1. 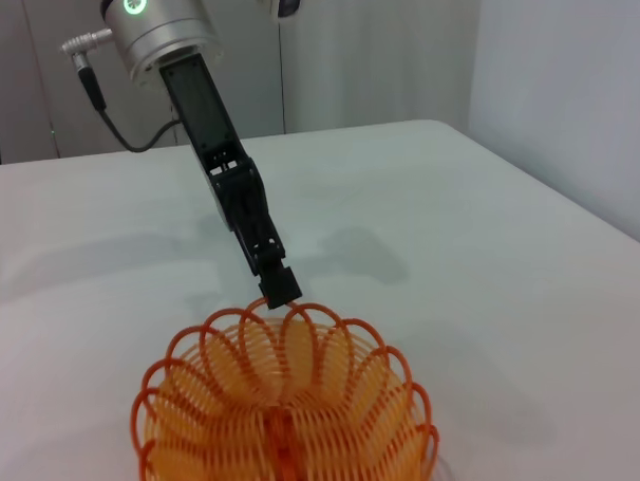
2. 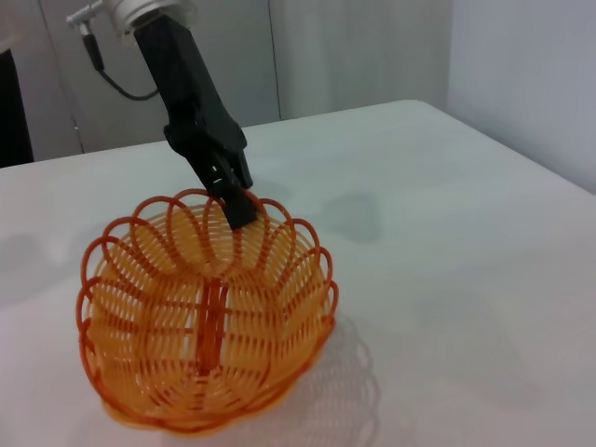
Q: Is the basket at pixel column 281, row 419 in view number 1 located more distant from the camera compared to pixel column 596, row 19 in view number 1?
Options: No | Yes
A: No
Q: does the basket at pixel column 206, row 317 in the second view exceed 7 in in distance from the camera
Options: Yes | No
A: Yes
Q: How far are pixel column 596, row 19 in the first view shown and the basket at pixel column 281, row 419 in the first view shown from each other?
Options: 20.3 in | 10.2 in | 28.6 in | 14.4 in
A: 20.3 in
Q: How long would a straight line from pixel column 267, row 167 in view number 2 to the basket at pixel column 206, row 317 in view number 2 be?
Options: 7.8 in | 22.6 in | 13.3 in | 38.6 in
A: 13.3 in
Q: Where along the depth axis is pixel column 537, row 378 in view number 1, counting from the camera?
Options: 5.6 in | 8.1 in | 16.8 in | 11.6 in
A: 16.8 in
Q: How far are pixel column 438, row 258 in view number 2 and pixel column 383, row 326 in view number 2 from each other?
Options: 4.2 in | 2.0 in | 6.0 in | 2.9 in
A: 4.2 in
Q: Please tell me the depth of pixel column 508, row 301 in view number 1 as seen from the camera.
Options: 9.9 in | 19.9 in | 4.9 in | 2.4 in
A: 19.9 in
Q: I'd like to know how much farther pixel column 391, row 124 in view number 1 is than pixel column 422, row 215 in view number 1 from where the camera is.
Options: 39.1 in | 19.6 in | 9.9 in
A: 9.9 in
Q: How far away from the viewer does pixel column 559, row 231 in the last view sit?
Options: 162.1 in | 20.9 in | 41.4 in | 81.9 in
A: 20.9 in
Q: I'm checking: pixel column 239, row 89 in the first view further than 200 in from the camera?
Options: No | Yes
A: No
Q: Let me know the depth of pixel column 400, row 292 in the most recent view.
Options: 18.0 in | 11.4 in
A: 18.0 in
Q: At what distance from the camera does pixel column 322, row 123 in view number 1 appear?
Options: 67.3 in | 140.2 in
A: 67.3 in
